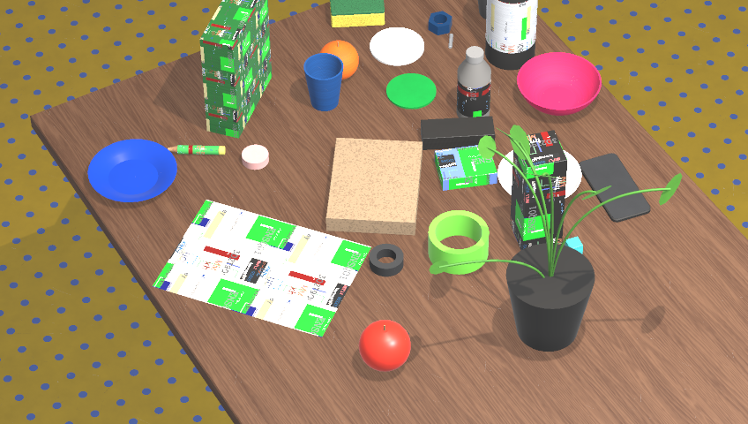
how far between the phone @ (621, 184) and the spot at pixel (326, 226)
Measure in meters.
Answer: Approx. 0.50 meters
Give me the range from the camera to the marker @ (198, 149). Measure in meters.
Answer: Approx. 4.14 meters
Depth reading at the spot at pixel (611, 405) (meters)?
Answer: Approx. 3.76 meters
